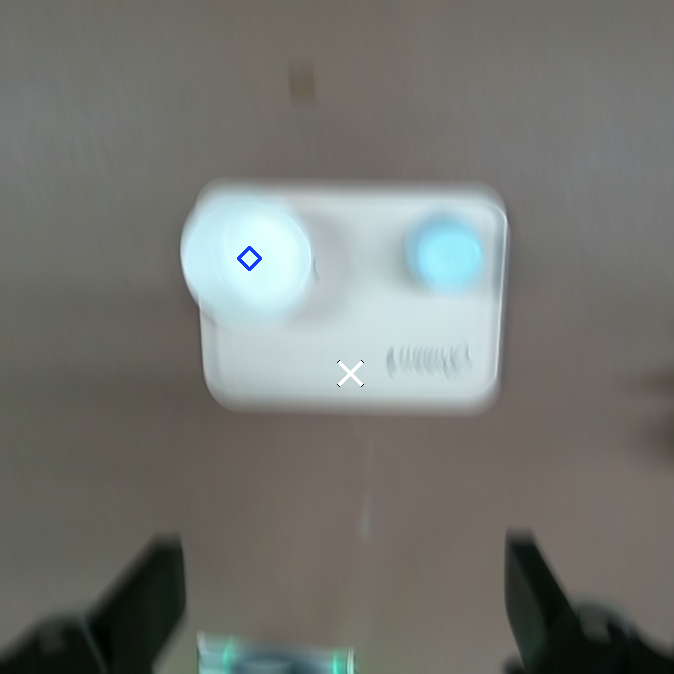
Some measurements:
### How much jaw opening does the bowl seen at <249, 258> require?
0.118 m

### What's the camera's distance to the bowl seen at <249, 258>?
0.534 m

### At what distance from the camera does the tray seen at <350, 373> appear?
0.575 m

